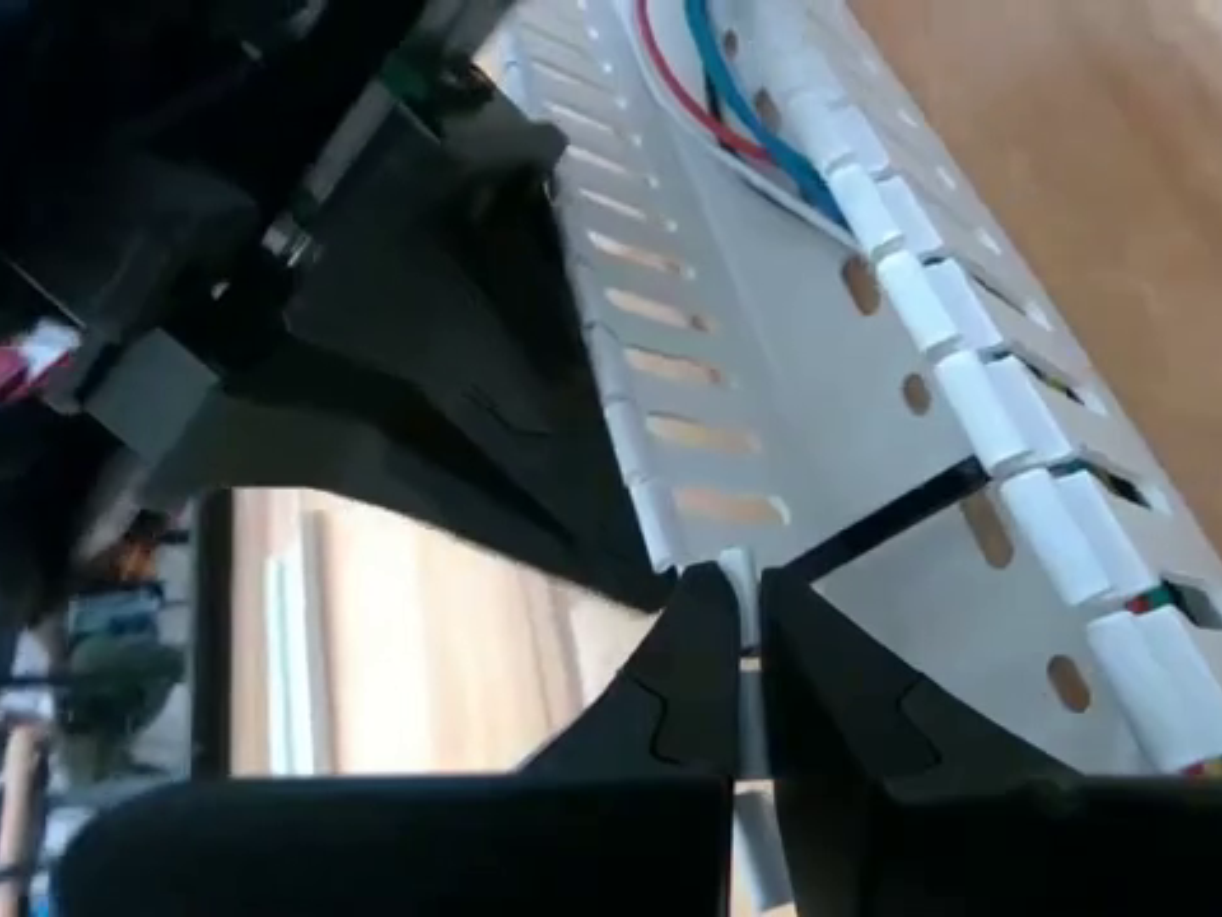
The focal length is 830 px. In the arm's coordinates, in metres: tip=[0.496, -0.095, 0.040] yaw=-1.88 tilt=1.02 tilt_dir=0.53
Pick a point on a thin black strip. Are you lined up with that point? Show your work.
Thin black strip: pixel (953, 485)
Where the gripper would land if lowered straight down: (906, 620)
Error right in the image ≈ 0.008 m
Error up in the image ≈ 0.021 m
Image right, in the arm's axes = (cos(yaw), sin(yaw)) = (cos(-1.88), sin(-1.88)) = (-0.304, -0.953)
Image up, in the arm's axes = (-sin(yaw), cos(yaw)) = (0.953, -0.304)
Move = error right · image right + error up · image up = 0.008 · (-0.304, -0.953) + 0.021 · (0.953, -0.304) = (0.018, -0.014) m
New position = tip + move = (0.496, -0.095) + (0.018, -0.014) = (0.514, -0.109) m
Distance to move = √(0.018² + (-0.014)²) = 0.023 m
Lined up (within 0.02 m)? 0.023 ≥ 0.02, so no
